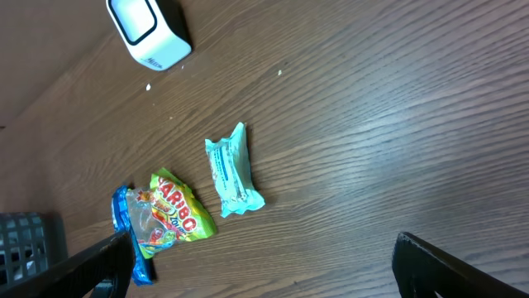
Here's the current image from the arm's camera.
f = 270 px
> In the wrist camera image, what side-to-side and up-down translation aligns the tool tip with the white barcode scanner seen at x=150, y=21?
Jog 173 mm to the left and 77 mm up.
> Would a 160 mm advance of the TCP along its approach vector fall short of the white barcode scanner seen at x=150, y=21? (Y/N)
Y
